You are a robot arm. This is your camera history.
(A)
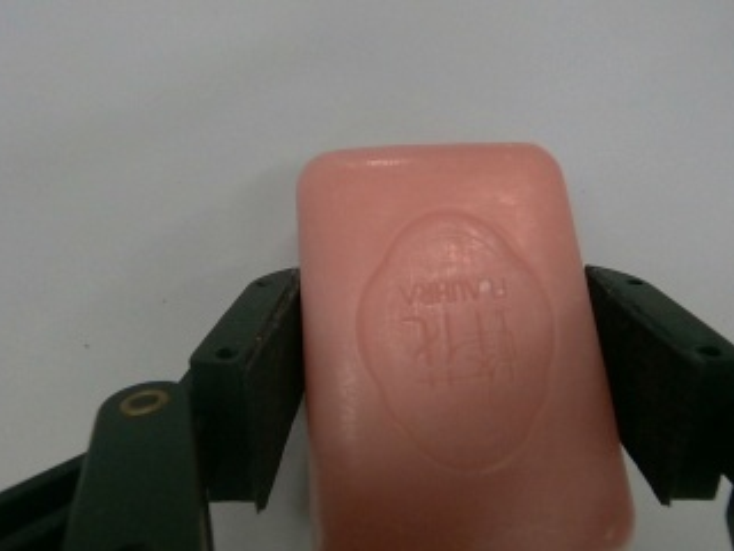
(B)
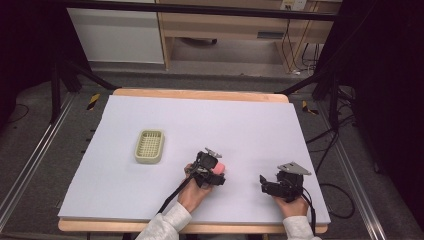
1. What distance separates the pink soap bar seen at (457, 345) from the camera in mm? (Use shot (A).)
Depth: 75 mm.
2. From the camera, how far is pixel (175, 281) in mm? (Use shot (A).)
Approximately 116 mm.
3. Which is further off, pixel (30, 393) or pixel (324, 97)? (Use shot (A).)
pixel (324, 97)
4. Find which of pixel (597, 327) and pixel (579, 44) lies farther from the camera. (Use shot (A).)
Pixel (579, 44) is the farther one.
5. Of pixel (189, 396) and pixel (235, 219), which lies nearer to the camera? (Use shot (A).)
That would be pixel (189, 396).
